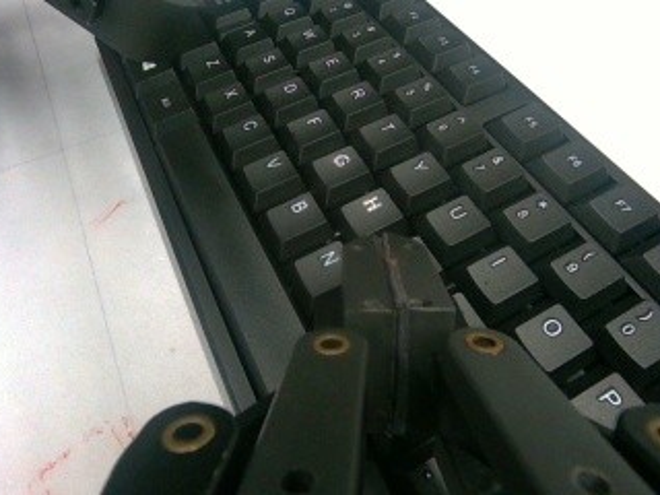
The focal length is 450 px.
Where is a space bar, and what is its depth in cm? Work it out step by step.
Pixel: (262, 322)
Opposite edges: (205, 261), (257, 240)
Apparent span = sqrt((257 - 205)^2 + (261 - 240)^2) = 56 px
True span ≈ 1.5 cm
Depth = focal length * true span / apparent span = 450 * 1.5 / 56 = 12.1 cm
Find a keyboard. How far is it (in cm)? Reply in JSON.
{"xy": [333, 126], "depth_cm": 14.4}
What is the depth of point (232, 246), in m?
0.126
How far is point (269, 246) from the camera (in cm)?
12.9
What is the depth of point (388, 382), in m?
0.076
